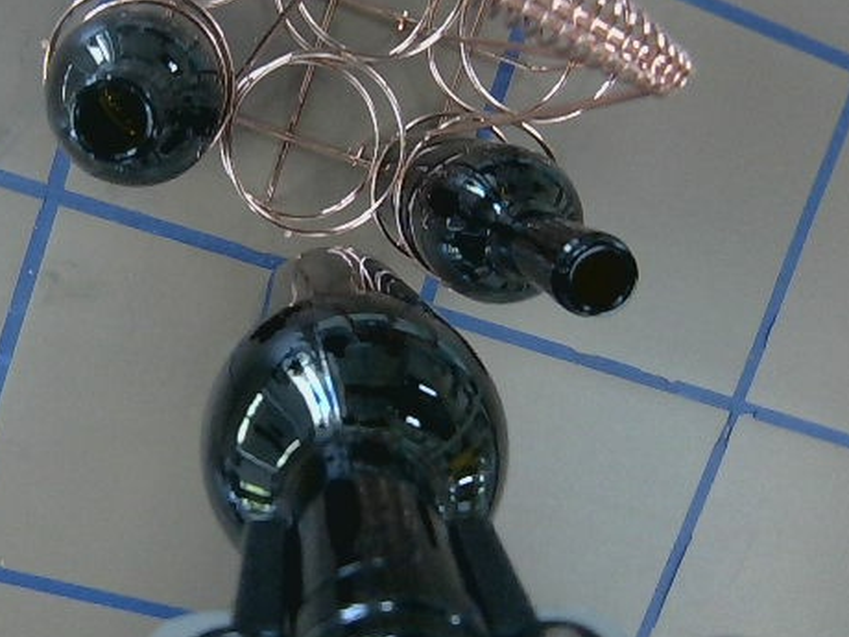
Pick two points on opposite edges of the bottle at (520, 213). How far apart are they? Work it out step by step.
Real span ~ 6.6 cm
Endpoints: (509, 301), (529, 152)
Apparent span = sqrt((529 - 509)**2 + (301 - 152)**2) = 150 px
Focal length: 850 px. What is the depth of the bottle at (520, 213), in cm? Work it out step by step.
Distance = focal length * real span / apparent span = 850 * 6.6 / 150 = 37.4 cm
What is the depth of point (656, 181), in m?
0.552
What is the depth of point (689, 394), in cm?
58.3
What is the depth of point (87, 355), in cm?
52.0
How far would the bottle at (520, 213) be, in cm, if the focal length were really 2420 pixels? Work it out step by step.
Distance = focal length * real span / apparent span = 2420 * 6.6 / 150 = 106.5 cm
